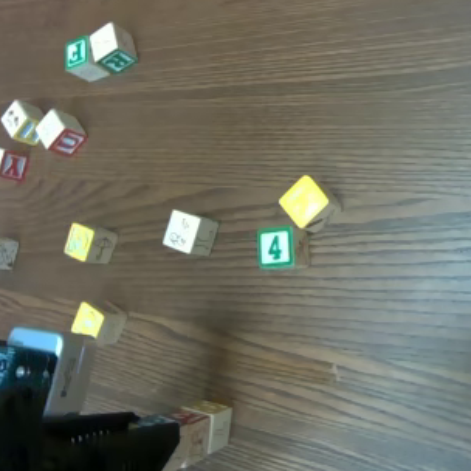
[request] Dragging a cursor across the photo from the right edge to the left edge, which would it pass first, the yellow-faced cube at (309, 205) or the white turtle-pictured cube at (189, 237)? Format: JSON
[reply] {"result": "the yellow-faced cube"}
[request] Sweeping the gripper from the image's left edge toward its right edge, which object does it meet first, the white turtle-pictured cube at (189, 237) or the yellow-faced cube at (309, 205)? Format: JSON
[reply] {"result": "the white turtle-pictured cube"}
